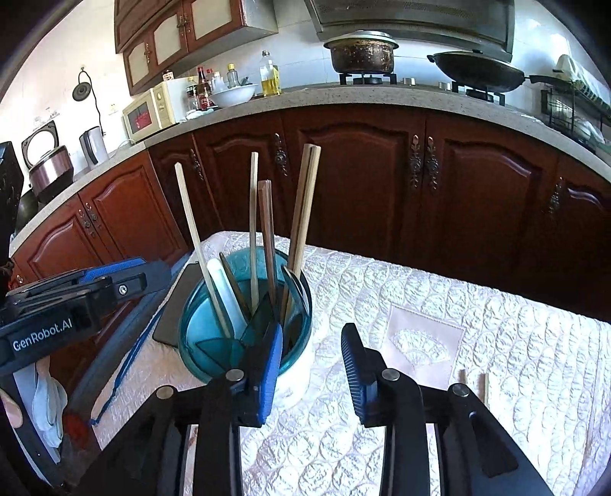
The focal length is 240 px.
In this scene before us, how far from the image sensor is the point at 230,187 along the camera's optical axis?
0.834 meters

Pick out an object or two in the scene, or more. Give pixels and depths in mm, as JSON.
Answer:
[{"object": "white spoon", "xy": [229, 294], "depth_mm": 215}, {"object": "holder", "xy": [186, 324], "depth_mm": 191}]

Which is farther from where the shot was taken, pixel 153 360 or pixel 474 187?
pixel 474 187

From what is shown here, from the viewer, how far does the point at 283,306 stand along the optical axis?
8.06 inches

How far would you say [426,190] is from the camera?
21.70 inches

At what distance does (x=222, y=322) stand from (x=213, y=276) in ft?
0.161

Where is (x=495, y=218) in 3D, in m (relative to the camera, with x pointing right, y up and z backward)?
(0.526, 0.149, -0.495)

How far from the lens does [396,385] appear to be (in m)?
0.072

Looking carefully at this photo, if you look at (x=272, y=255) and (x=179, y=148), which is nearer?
(x=272, y=255)

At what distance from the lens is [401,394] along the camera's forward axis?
6.7 centimetres

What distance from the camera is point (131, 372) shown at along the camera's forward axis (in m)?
0.263

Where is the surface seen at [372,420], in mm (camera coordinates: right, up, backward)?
(22, -52, -68)

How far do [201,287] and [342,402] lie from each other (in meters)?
0.189

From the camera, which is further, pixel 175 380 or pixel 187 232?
pixel 187 232

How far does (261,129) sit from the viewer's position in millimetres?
619

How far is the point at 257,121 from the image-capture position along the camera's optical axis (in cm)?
60.0

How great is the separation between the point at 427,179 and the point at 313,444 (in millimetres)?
622

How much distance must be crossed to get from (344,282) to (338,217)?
480 mm
